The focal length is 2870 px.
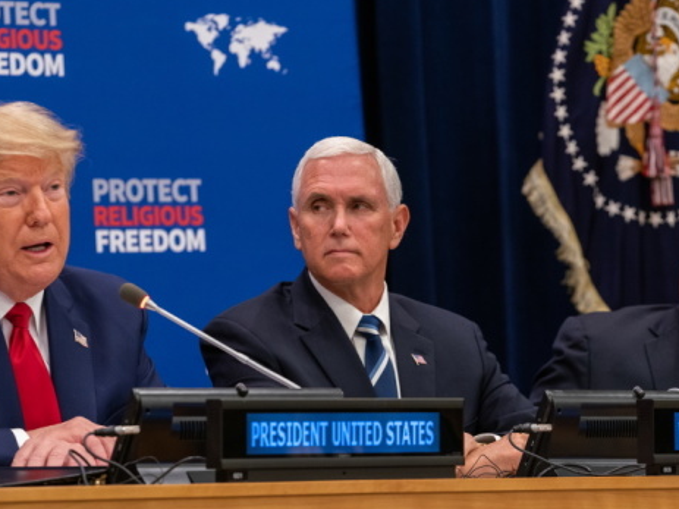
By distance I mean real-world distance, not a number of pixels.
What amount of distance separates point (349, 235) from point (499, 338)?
259 cm

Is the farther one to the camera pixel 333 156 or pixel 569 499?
pixel 333 156

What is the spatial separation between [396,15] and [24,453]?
441 cm

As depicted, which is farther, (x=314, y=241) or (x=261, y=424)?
(x=314, y=241)

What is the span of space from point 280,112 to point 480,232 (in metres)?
1.26

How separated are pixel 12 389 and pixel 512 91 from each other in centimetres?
390

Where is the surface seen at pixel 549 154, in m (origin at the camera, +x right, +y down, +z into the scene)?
(0.70, -0.33, 9.62)

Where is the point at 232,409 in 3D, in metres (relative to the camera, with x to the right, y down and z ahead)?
(-0.15, 0.22, 4.02)

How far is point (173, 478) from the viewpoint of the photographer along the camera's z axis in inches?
173

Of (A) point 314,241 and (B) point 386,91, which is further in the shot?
(B) point 386,91

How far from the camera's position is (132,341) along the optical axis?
681 centimetres

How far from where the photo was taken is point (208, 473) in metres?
4.40

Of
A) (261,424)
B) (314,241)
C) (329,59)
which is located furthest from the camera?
(329,59)

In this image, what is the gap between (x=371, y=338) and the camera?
23.5 ft

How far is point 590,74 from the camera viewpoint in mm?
9675

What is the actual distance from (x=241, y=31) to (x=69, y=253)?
0.95m

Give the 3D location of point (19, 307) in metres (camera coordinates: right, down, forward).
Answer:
(-0.72, 0.12, 6.48)

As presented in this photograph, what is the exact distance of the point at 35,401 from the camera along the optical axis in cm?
631

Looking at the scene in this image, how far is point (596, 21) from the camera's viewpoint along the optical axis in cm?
970

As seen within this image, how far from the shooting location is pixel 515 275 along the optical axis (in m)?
9.68

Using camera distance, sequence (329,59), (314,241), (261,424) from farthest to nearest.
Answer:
(329,59) > (314,241) > (261,424)

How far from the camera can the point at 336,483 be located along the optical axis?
393 centimetres

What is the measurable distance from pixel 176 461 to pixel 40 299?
2211 mm
